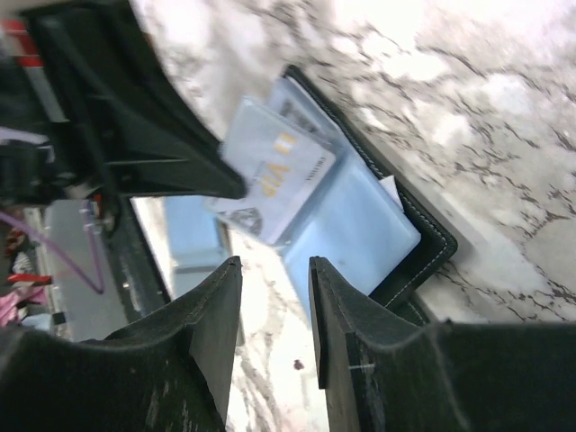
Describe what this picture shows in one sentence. A black gripper reaches in from the left toward flat, pale blue pieces and a black case on a speckled surface, with two black fingertips in the foreground.
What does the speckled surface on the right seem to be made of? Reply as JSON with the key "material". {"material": "stone, such as granite"}
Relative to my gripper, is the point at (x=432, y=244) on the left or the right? right
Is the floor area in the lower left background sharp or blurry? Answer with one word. Blurry
